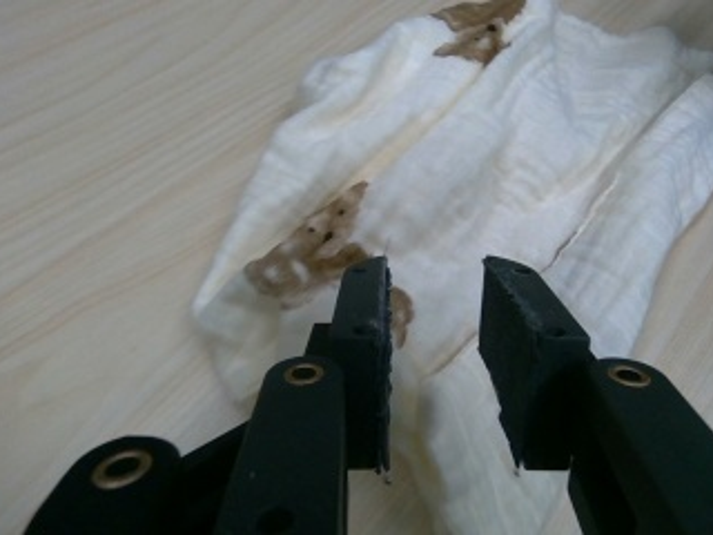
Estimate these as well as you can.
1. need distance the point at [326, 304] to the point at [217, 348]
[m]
0.039 m
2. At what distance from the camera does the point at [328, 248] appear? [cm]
16.5 cm
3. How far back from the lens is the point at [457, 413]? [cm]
15.4 cm
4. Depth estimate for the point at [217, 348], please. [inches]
6.6 in
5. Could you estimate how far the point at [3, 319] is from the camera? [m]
0.174 m
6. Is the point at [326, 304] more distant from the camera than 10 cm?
yes
